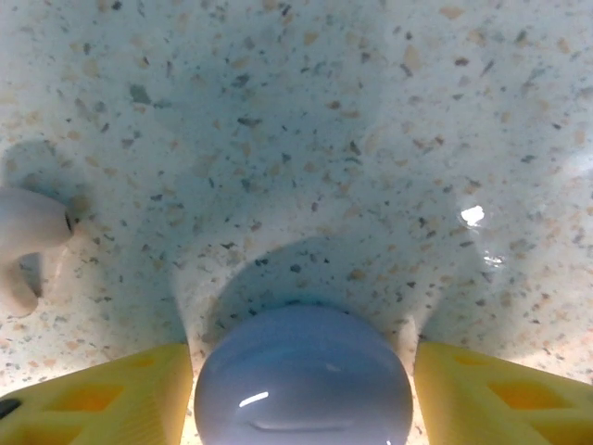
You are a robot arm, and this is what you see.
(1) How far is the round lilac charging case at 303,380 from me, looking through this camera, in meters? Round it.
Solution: approximately 0.07 m
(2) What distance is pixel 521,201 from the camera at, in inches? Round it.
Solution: approximately 3 in
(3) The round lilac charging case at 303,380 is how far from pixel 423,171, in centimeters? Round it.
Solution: approximately 5 cm
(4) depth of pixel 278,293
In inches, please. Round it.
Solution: approximately 3 in
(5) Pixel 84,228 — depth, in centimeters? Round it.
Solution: approximately 8 cm
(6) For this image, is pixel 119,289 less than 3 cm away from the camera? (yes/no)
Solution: no
